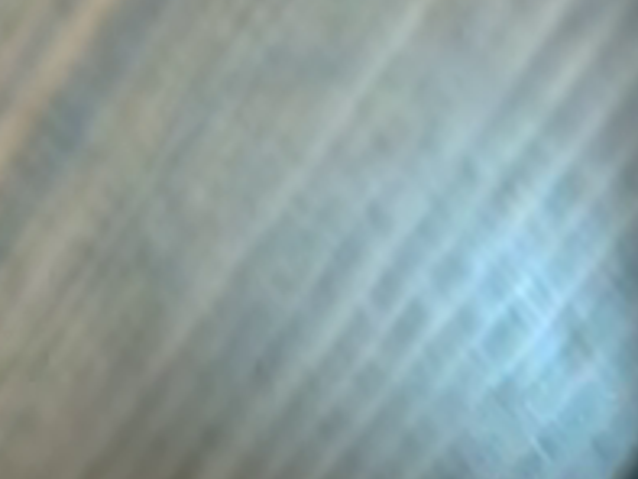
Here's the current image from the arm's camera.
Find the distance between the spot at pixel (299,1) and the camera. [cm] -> About 11.7 centimeters.
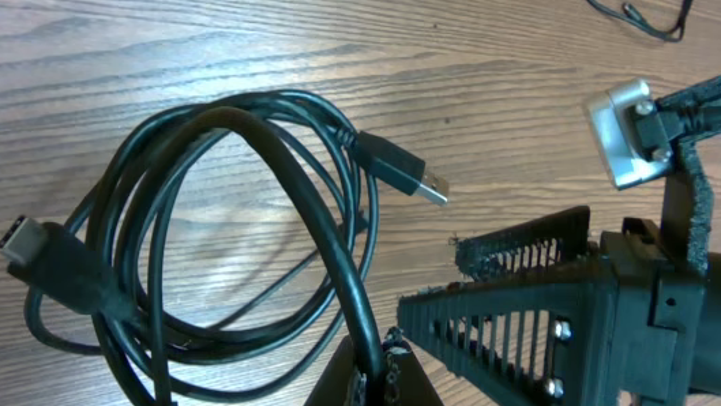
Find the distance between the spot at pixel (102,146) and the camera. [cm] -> About 28.1 centimeters.
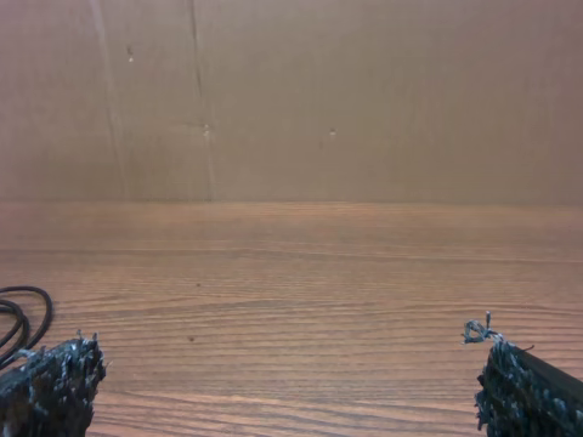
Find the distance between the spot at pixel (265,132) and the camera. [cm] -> About 59.6 centimeters.
